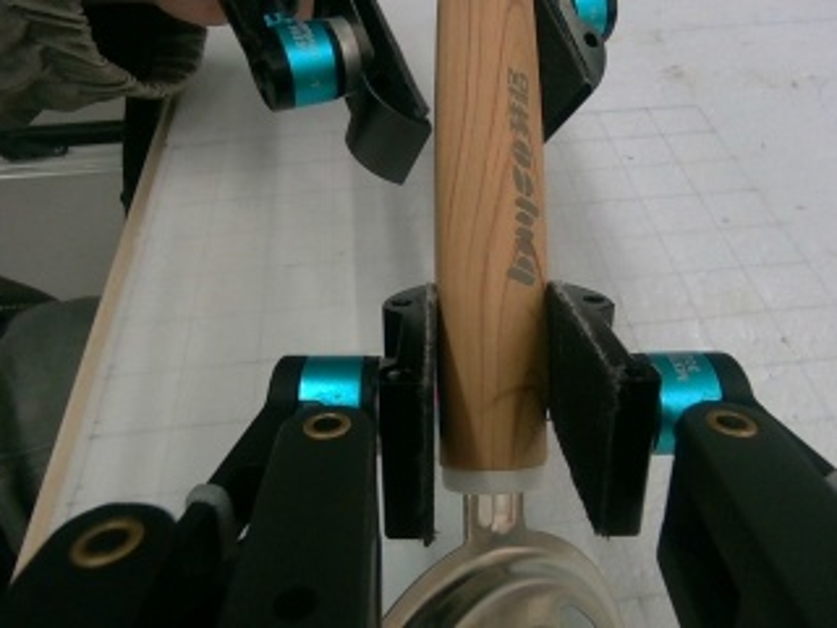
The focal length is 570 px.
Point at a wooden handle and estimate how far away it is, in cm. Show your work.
Pixel: (490, 194)
Edges: (437, 236), (544, 234)
Size in pixels = √((544 − 437)² + (236 − 234)²) = 107 px
Physical size ≈ 1.7 cm
Distance = focal length × physical size / size in pixels = 570 × 1.7 / 107 = 9.1 cm
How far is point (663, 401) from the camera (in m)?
0.072
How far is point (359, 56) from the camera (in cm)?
10.1
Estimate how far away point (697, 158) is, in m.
0.238
